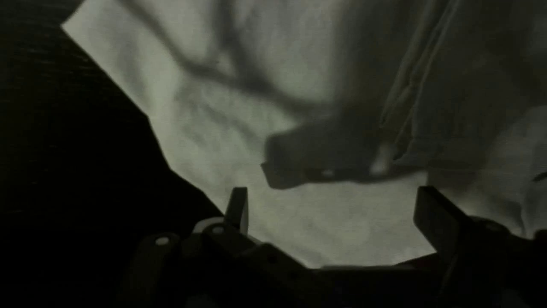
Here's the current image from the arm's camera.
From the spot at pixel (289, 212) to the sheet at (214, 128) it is 2.8 inches.
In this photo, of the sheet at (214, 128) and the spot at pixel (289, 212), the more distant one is the spot at pixel (289, 212).
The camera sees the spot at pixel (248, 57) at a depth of 5.4 inches.
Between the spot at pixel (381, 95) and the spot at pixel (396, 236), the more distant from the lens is the spot at pixel (396, 236).
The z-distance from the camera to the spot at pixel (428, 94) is 5.6 inches.
